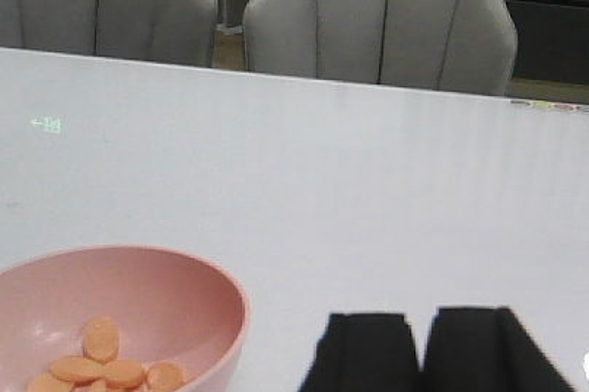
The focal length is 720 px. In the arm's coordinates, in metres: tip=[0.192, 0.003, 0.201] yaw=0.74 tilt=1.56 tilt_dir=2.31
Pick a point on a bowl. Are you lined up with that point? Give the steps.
Bowl: pixel (180, 309)
Where the gripper would land, going straight down: (422, 365)
Offset right in the image ≈ -0.119 m
Offset up in the image ≈ 0.241 m
Image right, in the arm's axes = (cos(yaw), sin(yaw)) = (cos(0.74), sin(0.74)) = (0.738, 0.674)
Image up, in the arm's axes = (-sin(yaw), cos(yaw)) = (-0.674, 0.738)
Move = offset right × image right + offset up × image up = -0.119 × (0.738, 0.674) + 0.241 × (-0.674, 0.738) = (-0.250, 0.098) m
New position = tip + move = (0.192, 0.003) + (-0.250, 0.098) = (-0.058, 0.101) m
Distance to move = √((-0.250)² + 0.098²) = 0.269 m
Lined up (within 0.02 m)? 0.269 ≥ 0.02, so no
